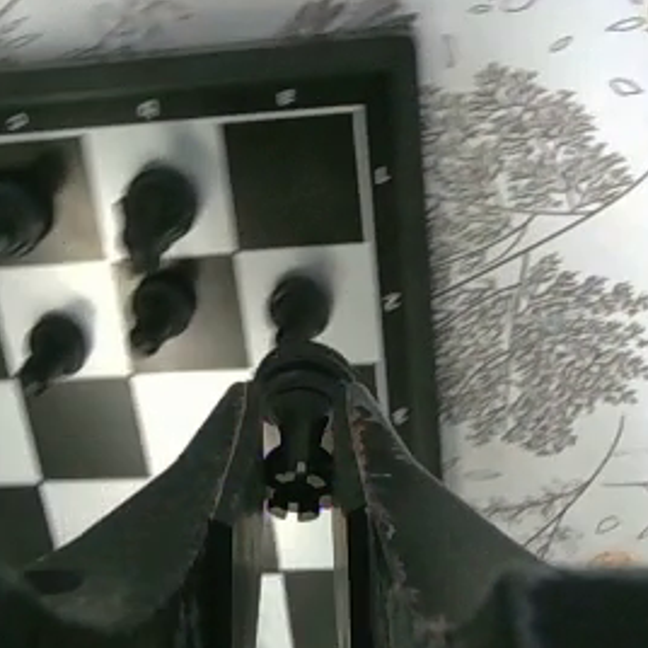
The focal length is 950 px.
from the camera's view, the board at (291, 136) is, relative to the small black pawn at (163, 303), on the right.
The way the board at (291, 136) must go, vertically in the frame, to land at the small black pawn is down.
